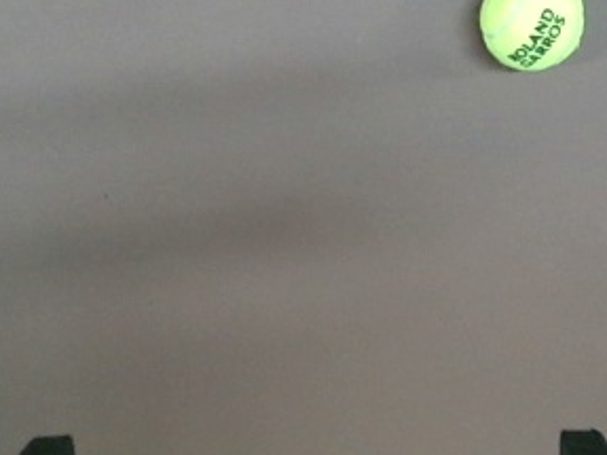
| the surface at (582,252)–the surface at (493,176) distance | 9.2 cm |
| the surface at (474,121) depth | 58.7 cm |
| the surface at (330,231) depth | 62.7 cm |
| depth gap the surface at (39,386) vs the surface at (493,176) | 9.6 cm |
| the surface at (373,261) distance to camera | 63.1 cm |
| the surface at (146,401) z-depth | 69.1 cm |
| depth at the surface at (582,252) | 61.3 cm |
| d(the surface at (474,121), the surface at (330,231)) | 13.7 cm |
